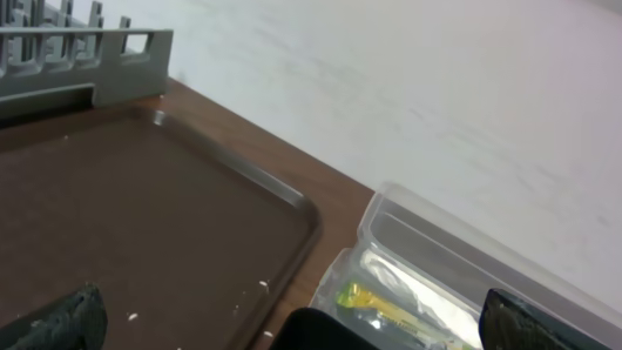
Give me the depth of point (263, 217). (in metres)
Roughly 0.430m
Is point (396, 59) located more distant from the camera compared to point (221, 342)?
Yes
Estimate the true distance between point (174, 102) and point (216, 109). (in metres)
Roughly 0.073m
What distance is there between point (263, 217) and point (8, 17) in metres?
Roughly 0.489m
